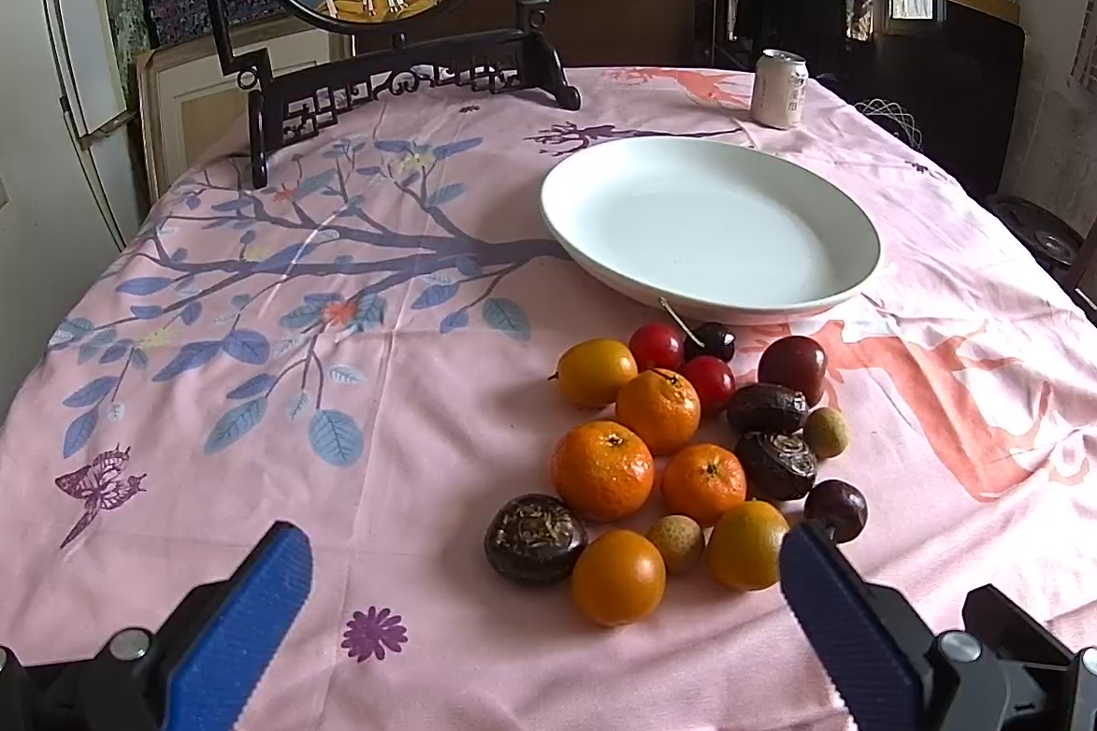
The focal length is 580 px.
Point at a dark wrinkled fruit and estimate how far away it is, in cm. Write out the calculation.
Location: (534, 541)
Edge pixels: (512, 580), (557, 499)
Size in pixels = sqrt((557 - 512)**2 + (580 - 499)**2) = 93 px
True size ~ 3.8 cm
Distance = focal length * true size / size in pixels = 580 * 3.8 / 93 = 23.7 cm
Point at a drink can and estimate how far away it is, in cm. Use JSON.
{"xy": [778, 93], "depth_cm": 58.5}
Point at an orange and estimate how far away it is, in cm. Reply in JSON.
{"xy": [617, 583], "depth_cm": 19.8}
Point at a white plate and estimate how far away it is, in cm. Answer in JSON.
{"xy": [727, 233], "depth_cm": 41.6}
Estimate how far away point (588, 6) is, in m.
1.152
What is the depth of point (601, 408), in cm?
29.9
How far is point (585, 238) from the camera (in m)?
0.404
